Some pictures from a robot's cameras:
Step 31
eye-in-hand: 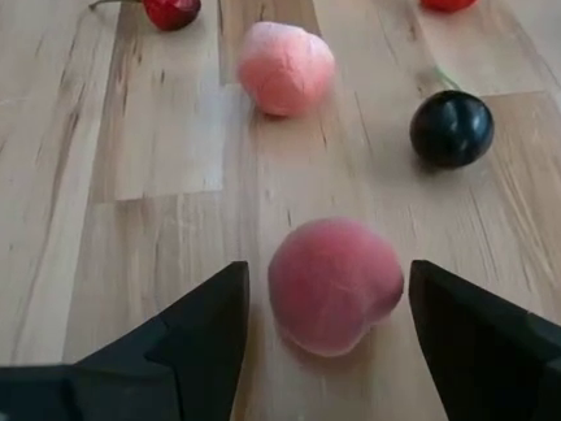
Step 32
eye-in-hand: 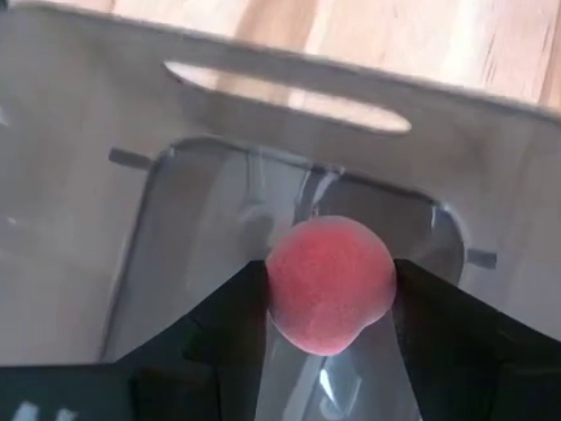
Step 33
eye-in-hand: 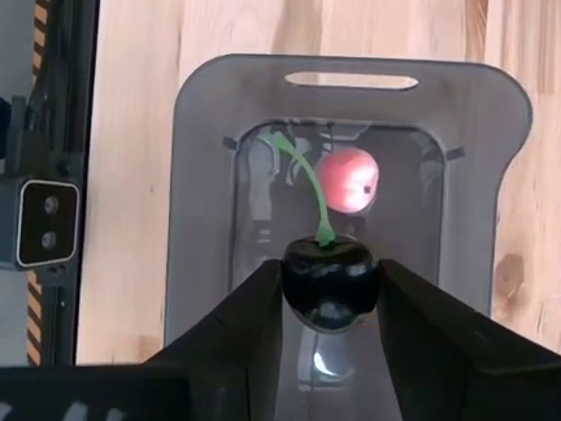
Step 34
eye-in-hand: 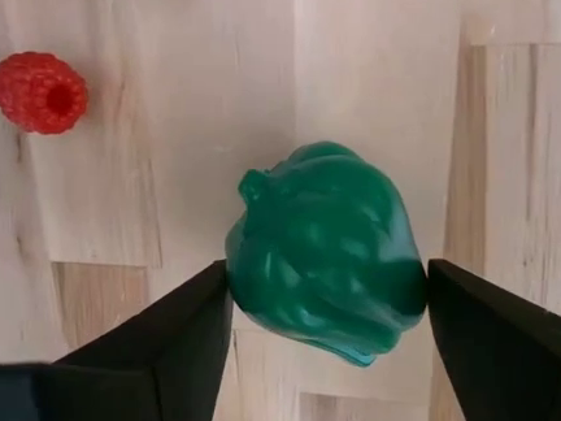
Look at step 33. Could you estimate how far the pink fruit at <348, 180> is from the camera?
0.210m

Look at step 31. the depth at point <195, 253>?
0.126m

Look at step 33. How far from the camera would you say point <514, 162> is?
0.235m

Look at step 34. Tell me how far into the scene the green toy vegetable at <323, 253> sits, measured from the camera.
0.088m

